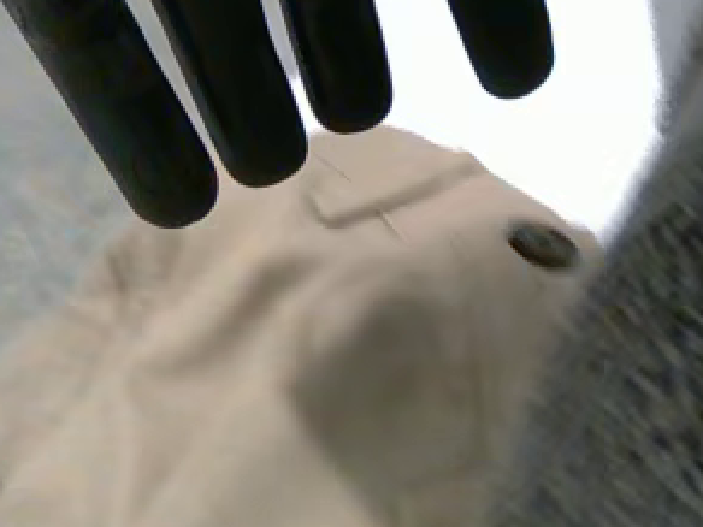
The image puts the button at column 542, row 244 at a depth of 22.2cm.
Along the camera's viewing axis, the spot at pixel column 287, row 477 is 20.3cm out.
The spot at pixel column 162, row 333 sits 29.8cm from the camera.
